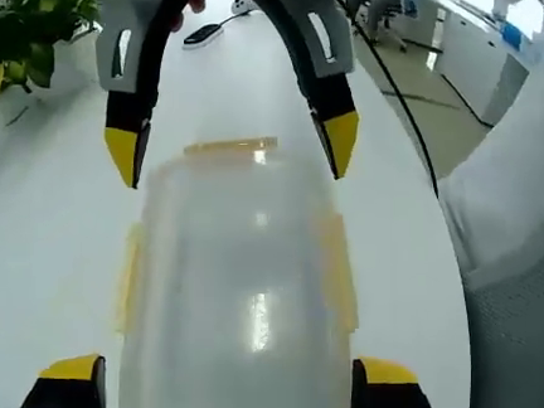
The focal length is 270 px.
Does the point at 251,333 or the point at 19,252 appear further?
the point at 19,252

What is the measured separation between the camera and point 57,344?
0.151 m

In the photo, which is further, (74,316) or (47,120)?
(47,120)

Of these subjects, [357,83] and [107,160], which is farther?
[357,83]

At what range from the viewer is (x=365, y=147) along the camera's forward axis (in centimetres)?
27.4

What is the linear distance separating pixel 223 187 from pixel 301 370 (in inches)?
6.65

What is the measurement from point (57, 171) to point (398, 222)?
1.337 ft

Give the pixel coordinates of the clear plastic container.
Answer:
(234, 291)

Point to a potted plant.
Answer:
(20, 39)

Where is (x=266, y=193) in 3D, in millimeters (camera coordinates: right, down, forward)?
(-5, -10, 239)

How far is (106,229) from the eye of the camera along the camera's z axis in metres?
0.219

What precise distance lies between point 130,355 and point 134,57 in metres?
0.197

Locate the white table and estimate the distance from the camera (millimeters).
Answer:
(8, 253), 201 millimeters

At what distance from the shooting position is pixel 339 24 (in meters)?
0.099

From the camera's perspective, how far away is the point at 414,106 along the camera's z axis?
1628mm

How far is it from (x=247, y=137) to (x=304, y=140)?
61mm

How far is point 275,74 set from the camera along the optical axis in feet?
1.201

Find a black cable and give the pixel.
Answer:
(397,90)

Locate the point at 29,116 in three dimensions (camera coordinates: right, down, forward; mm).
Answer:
(-540, -232, 401)

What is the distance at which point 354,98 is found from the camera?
0.330 meters

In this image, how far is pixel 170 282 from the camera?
19.0cm
